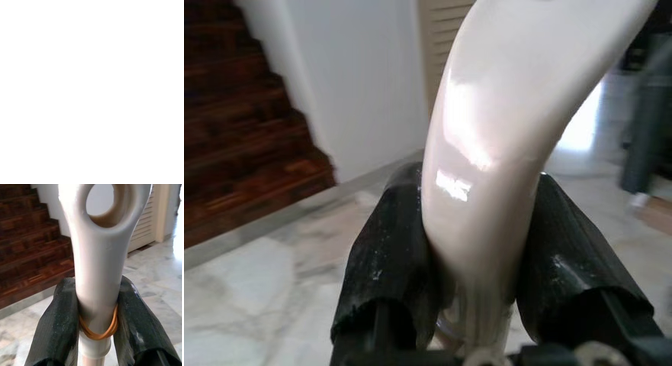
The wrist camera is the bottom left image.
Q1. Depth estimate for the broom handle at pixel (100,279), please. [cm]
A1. 6.3 cm.

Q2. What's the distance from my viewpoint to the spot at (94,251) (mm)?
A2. 58 mm.

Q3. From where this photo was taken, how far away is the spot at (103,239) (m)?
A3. 0.056 m.

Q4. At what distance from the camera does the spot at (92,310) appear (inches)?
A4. 2.8 in.

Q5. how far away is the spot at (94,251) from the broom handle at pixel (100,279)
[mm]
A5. 12 mm.

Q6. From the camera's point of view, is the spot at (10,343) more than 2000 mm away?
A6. No.

